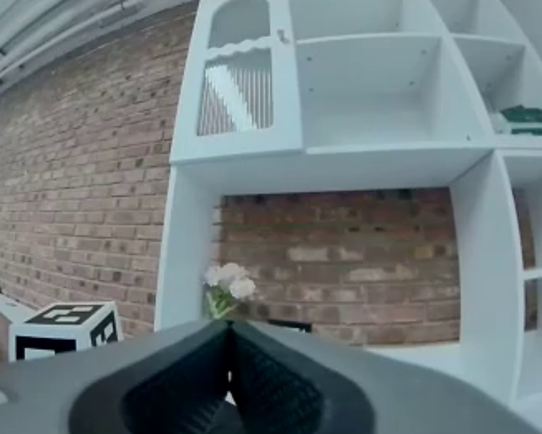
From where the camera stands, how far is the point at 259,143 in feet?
1.694

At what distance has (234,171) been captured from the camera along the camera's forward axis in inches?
23.92

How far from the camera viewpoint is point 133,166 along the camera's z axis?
99.4cm

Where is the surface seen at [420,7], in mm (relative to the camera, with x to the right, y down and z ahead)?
(502, -639, 594)

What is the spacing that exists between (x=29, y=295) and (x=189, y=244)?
1.140 meters

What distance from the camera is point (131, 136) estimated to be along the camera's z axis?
103.8cm

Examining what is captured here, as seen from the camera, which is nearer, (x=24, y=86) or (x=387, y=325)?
(x=387, y=325)

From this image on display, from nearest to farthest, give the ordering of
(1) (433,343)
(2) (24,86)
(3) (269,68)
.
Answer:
(3) (269,68), (1) (433,343), (2) (24,86)

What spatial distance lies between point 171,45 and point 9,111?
1.903m

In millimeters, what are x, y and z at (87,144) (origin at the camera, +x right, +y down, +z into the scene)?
(-982, -375, 1089)

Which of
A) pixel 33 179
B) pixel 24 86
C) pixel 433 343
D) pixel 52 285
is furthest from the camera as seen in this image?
pixel 24 86

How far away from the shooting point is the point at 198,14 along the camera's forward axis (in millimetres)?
671

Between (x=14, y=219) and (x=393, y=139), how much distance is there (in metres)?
2.035

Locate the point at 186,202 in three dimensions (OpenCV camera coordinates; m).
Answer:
(-0.218, -0.035, 0.623)

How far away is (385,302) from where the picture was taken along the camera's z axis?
0.730m

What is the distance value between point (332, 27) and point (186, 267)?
3.323ft

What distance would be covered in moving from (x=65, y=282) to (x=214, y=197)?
0.847 meters

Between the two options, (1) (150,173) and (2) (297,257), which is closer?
(2) (297,257)

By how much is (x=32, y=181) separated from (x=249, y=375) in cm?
180.8

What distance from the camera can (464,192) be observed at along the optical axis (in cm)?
59.9

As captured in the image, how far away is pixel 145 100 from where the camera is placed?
3.544 ft

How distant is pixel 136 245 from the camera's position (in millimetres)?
905

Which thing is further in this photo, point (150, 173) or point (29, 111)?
point (29, 111)
